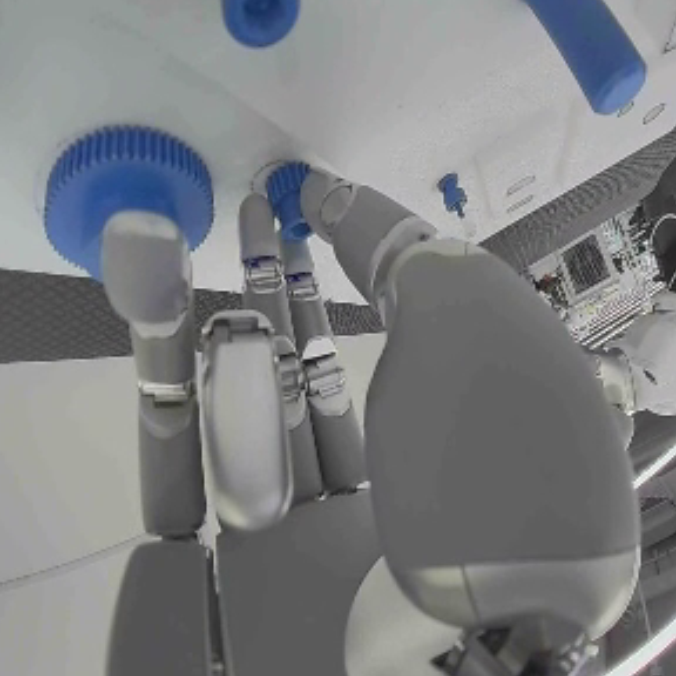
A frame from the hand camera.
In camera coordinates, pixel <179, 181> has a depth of 3.8 inches.
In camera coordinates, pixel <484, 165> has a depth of 6.6 inches.
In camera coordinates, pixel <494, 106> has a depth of 4.8 inches.
